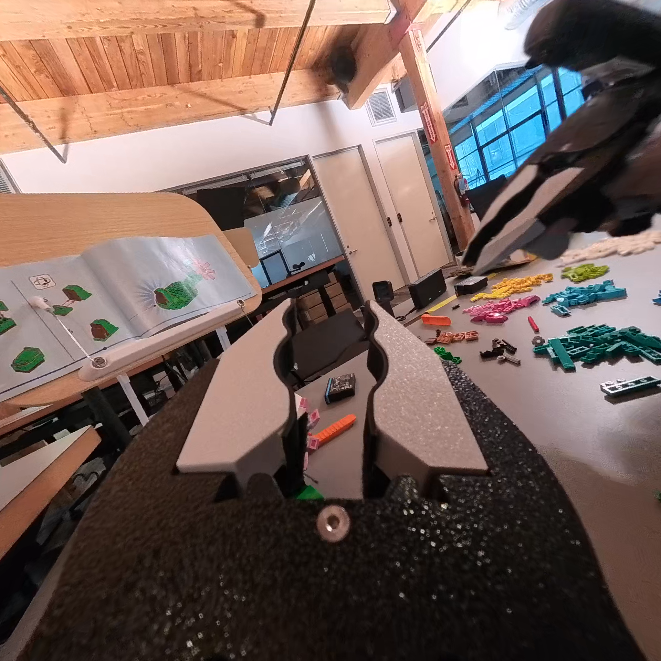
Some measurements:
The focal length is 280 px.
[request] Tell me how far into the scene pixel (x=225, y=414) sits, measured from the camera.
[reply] Approximately 7.4 cm.
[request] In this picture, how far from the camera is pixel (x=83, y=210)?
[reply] That's 35.2 cm.
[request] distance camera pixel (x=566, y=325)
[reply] I'd estimate 32.4 cm.
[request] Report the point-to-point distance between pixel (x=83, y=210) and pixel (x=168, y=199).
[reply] It comes to 12.3 cm.
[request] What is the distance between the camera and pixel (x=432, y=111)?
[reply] About 331.2 cm from the camera.
